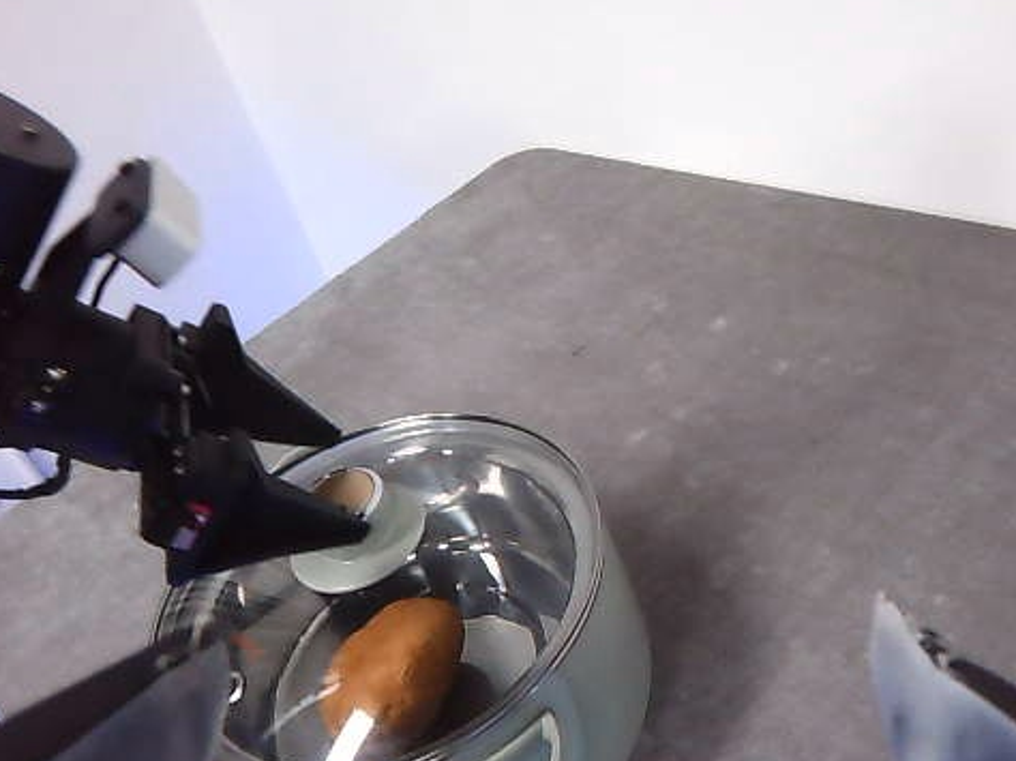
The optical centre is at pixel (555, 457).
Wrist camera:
Write the position of the lid relative to the camera as x, y, z, in cm, using the axes x right, y down, z forward.
(-4.2, 3.3, 58.0)
so where's the potato relative to the camera? x, y, z please, in cm, axes x right, y down, z forward.
(-8.3, 10.6, 49.3)
